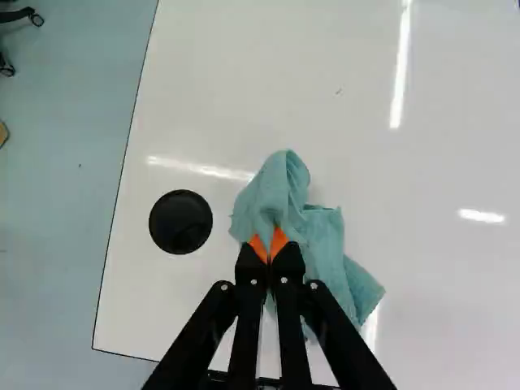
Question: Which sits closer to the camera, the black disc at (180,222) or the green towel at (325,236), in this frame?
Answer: The green towel.

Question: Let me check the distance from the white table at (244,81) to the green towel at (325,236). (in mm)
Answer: ~243 millimeters.

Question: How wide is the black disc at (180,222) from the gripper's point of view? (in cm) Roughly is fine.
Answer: ~8 centimeters.

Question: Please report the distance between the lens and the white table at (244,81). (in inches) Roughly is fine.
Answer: ~11 inches.

